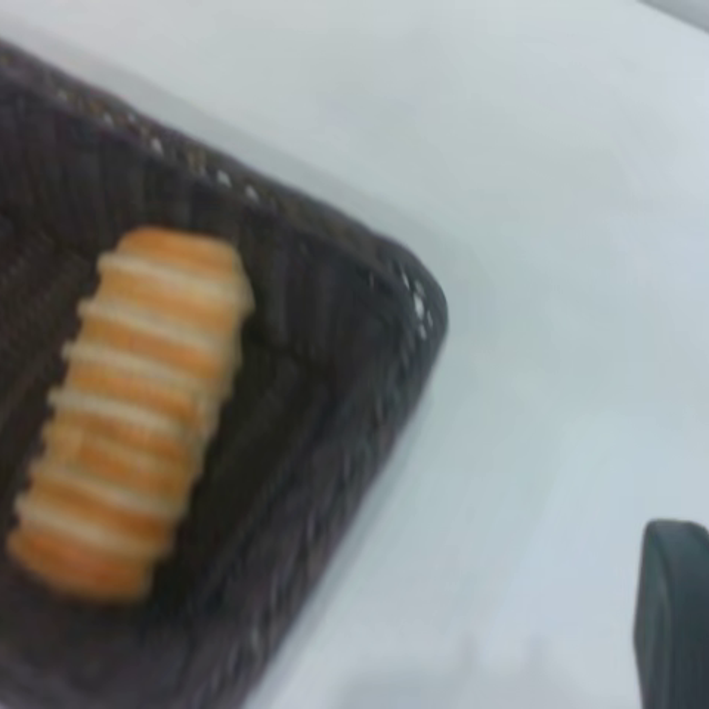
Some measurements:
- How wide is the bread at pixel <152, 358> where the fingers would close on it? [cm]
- Something like 5.9 centimetres.
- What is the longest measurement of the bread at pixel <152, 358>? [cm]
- Somewhere around 13.6 centimetres.
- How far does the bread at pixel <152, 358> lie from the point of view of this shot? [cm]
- About 33.2 centimetres from the camera.
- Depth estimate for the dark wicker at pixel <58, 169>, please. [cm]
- Its depth is about 36.5 centimetres.
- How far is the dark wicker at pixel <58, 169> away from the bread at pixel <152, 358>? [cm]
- About 9.6 centimetres, straight-line.
